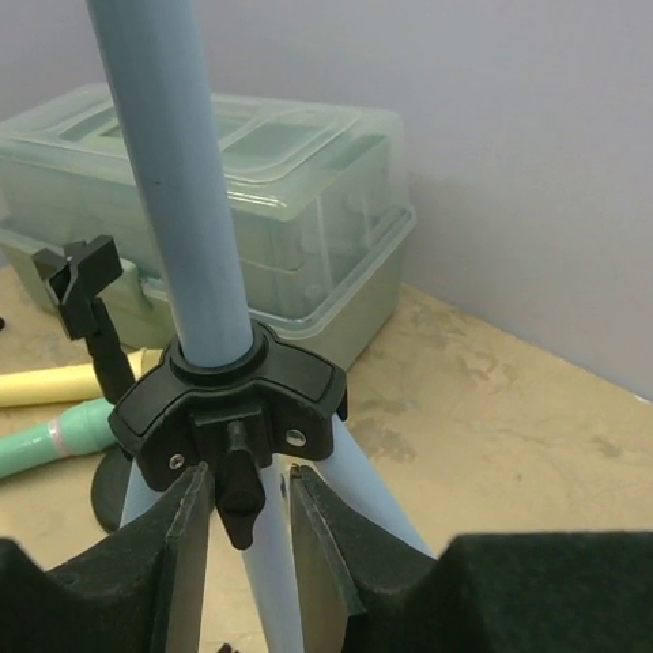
Q: How far left or right of the fingertips is the teal microphone (cm)? Use signs: + is right.
A: -15.0
Q: How much further along its pointing direction must the tool tip go to reach the level of the teal microphone (cm)?
A: 23.4
